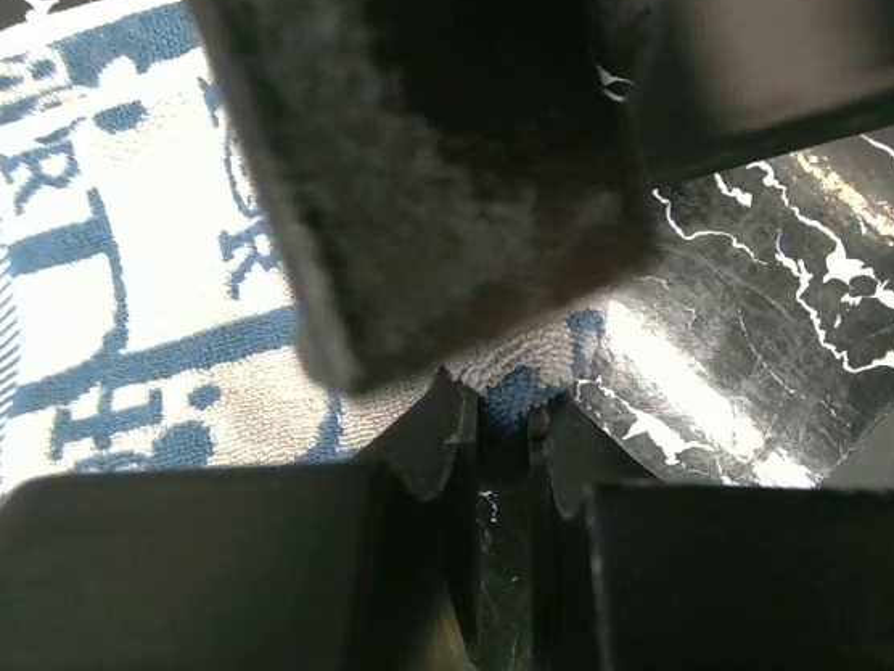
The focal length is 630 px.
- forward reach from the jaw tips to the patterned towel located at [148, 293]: 2.2 cm
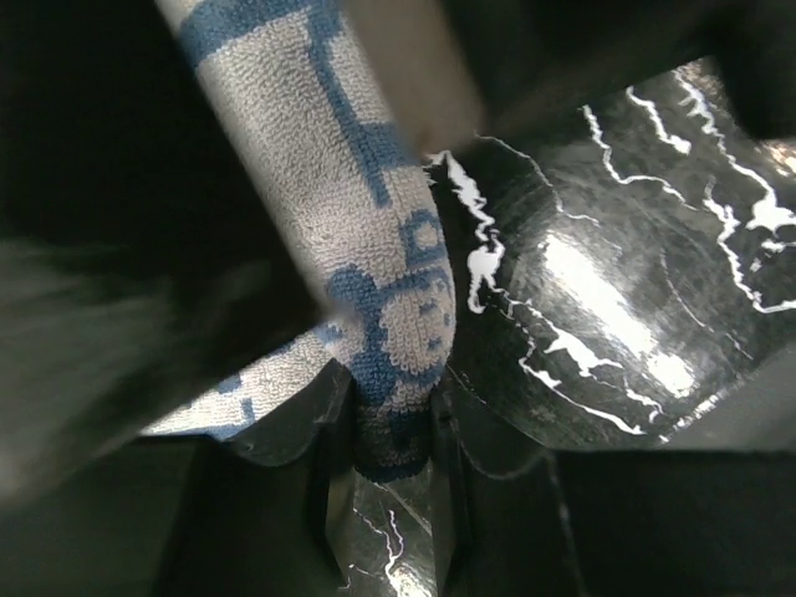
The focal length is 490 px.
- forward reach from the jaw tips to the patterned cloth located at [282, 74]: 1.9 cm
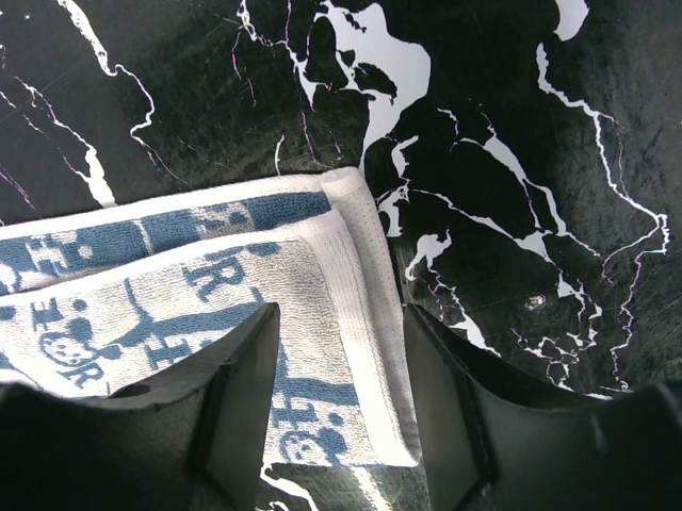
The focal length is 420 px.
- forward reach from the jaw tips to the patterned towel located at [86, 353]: 1.7 cm
